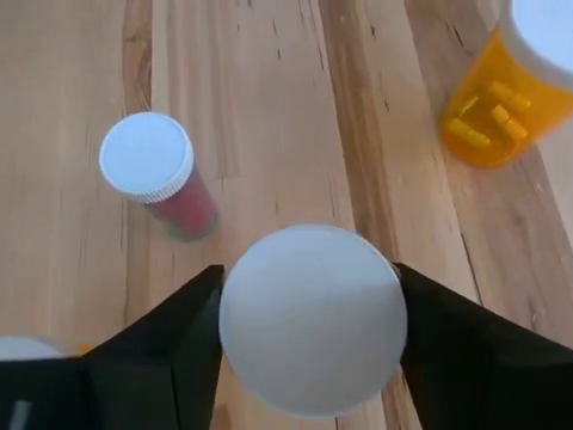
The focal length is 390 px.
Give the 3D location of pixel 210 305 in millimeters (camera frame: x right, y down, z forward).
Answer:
(-17, 20, 84)

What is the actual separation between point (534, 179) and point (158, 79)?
18.0 cm

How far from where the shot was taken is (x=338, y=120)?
18.1 cm

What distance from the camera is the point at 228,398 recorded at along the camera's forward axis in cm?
14.6

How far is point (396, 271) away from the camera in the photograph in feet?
0.327

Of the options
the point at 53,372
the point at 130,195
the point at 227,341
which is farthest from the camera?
the point at 130,195

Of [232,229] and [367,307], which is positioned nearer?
[367,307]

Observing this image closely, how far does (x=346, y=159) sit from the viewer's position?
175mm

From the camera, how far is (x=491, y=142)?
0.158 m

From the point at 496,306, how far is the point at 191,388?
131 millimetres

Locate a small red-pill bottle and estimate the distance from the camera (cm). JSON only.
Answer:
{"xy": [152, 167], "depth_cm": 10.9}

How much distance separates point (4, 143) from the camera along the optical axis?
17.8cm

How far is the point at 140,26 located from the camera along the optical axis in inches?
7.79

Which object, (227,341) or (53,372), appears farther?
(227,341)

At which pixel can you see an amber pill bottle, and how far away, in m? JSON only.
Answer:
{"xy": [314, 320], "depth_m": 0.088}

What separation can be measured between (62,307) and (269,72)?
0.462 feet

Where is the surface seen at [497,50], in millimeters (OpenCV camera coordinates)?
(68, -53, 127)

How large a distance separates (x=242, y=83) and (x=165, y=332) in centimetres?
14.7

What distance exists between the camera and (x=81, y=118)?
0.182 metres
